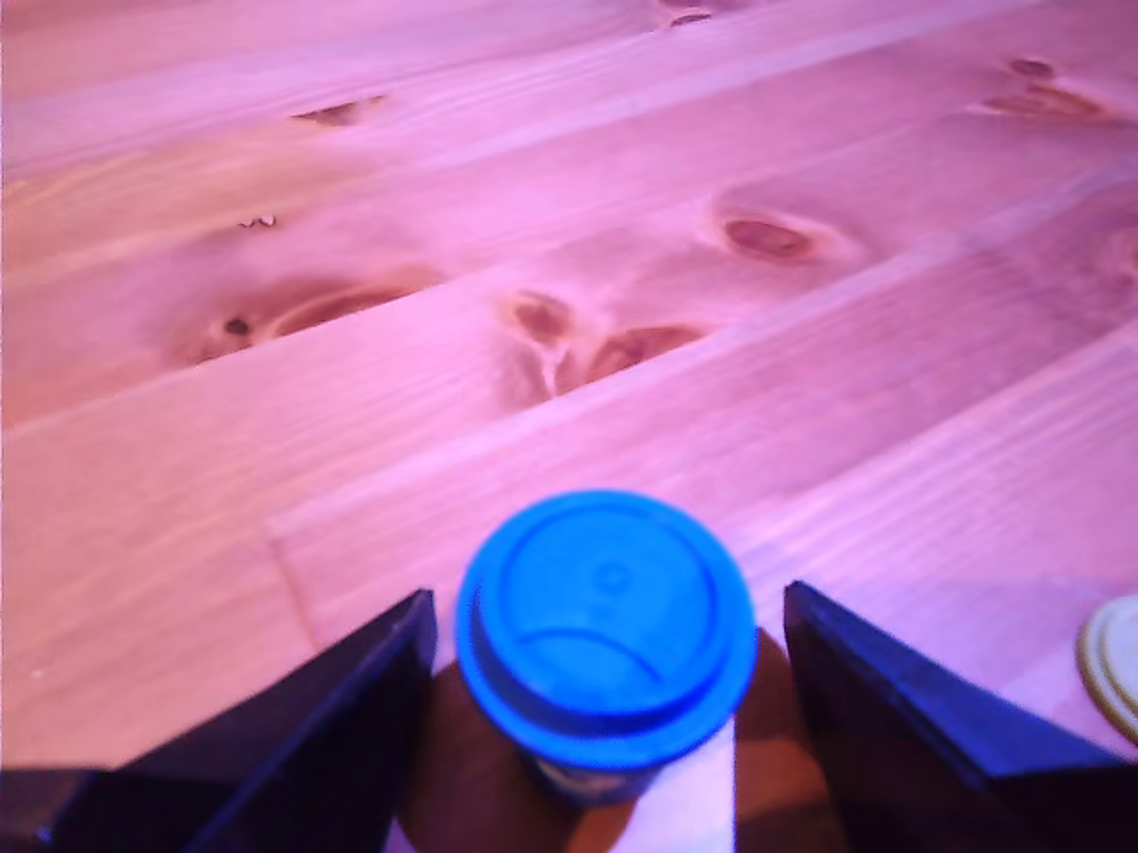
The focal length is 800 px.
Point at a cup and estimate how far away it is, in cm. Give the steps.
Location: (607, 638)
Edge pixels: (506, 523), (705, 741)
Size in the image = sqrt((705 - 506)^2 + (741 - 523)^2) = 295 px
Actual size ≈ 3.6 cm
Depth = focal length * actual size / size in the image = 800 * 3.6 / 295 = 9.8 cm
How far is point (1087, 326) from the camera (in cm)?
19.5
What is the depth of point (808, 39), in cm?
29.2
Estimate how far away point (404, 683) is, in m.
0.111
